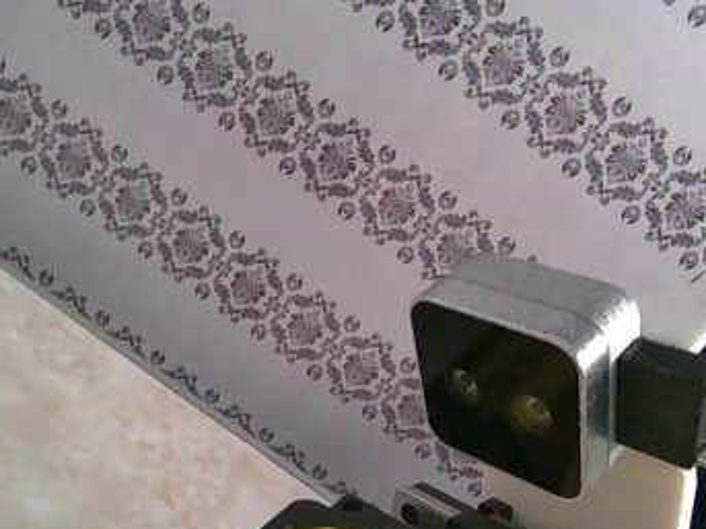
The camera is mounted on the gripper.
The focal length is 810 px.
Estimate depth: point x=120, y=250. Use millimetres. 702 mm.
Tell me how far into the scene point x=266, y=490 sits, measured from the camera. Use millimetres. 592 mm.
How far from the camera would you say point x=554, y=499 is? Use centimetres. 18.4 cm.
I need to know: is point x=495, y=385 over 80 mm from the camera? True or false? True.
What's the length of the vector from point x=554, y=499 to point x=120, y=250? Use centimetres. 57.8 cm.
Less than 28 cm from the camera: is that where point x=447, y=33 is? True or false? False.
